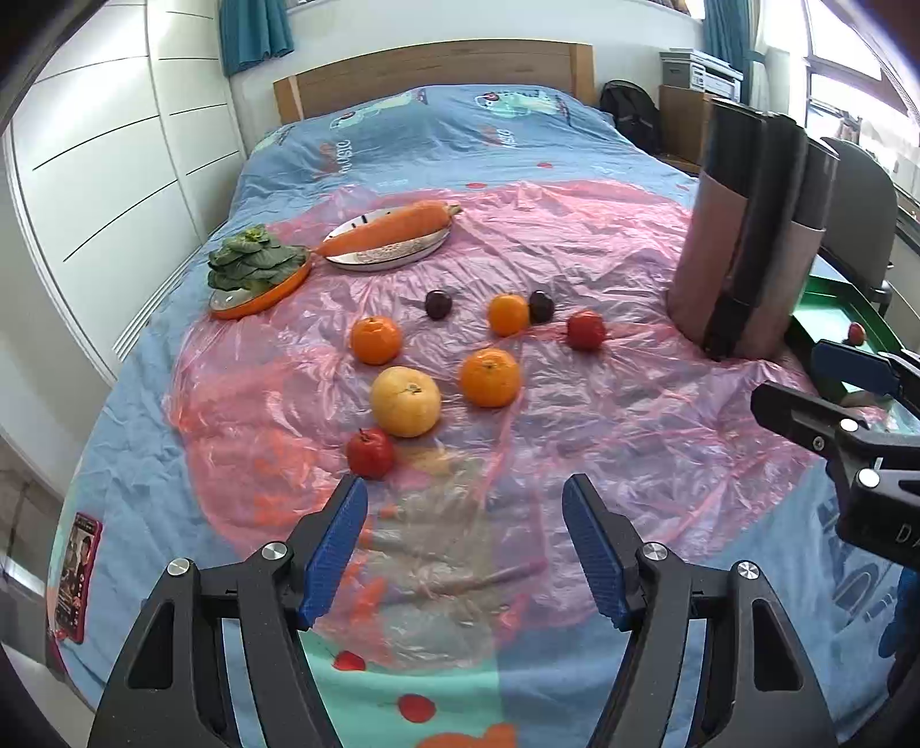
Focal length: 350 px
How wide does the hand have to open to take the red apple located at 368,450?
Answer:
Roughly 3.2 centimetres.
If you stretched a string from the red apple located at 368,450 straight to the carrot located at 426,216, how long would it be?
Answer:
Roughly 34.9 centimetres.
